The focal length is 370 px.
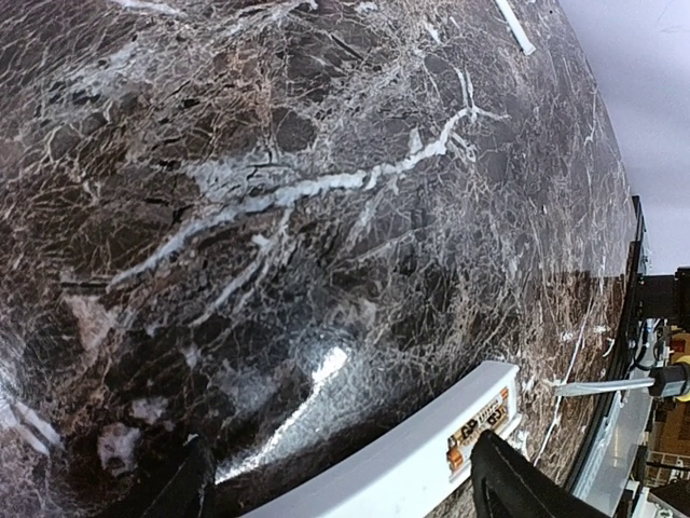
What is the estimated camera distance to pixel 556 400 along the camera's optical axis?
0.24 metres

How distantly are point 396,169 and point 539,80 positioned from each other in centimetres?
21.0

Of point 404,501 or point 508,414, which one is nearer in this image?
point 404,501

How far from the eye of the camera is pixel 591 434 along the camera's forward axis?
306 millimetres

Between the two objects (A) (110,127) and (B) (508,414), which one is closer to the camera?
(A) (110,127)

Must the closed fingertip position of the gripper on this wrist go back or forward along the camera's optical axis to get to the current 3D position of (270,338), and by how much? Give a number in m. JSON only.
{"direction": "forward", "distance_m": 0.018}

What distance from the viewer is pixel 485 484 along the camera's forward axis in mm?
80

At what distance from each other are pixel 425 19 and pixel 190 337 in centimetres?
18.7

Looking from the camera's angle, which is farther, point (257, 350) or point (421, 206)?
point (421, 206)

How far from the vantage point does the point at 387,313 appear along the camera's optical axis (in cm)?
13.8

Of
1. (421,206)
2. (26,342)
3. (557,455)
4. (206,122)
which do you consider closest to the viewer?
(26,342)

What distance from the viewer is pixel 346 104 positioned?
0.432ft

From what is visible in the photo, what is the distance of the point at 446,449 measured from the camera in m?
0.13

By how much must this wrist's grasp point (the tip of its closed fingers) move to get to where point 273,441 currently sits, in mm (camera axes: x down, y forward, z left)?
(4, 16, 23)

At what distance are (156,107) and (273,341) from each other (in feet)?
0.26

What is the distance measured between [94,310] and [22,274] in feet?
0.07

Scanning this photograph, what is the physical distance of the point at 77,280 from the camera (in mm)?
79

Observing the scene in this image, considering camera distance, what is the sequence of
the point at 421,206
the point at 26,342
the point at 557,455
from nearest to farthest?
1. the point at 26,342
2. the point at 421,206
3. the point at 557,455

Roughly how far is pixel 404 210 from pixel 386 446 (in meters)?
0.09

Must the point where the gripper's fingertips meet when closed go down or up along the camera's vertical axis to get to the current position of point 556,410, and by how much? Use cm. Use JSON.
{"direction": "down", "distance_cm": 6.3}

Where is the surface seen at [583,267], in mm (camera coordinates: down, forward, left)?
(6, 274, -217)

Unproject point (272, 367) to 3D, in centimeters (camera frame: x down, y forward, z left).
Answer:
(3.3, 11.0, 2.0)

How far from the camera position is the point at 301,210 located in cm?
11.9

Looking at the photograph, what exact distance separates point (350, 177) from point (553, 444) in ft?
0.88

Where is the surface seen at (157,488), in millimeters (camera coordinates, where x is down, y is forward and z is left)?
(49, 63, 38)

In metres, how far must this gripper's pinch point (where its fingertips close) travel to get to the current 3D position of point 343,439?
0.03

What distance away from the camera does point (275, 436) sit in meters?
0.11
